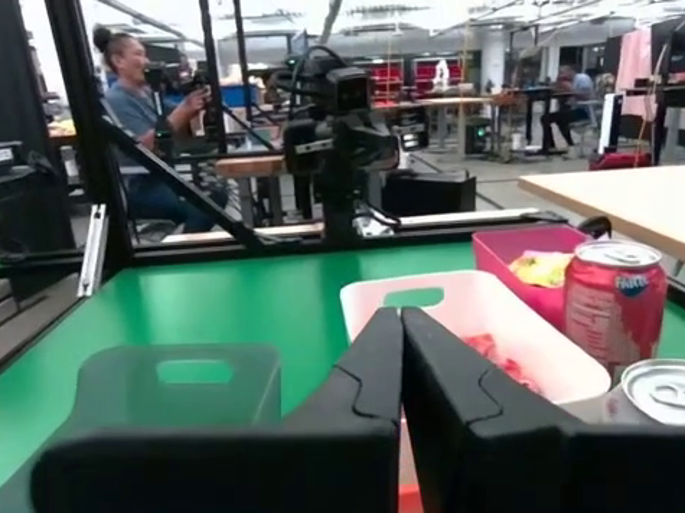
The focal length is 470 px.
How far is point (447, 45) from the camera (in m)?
4.644
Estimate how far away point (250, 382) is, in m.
0.325
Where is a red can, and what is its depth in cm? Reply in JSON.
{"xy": [616, 275], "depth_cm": 30.9}
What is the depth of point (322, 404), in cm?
6.4
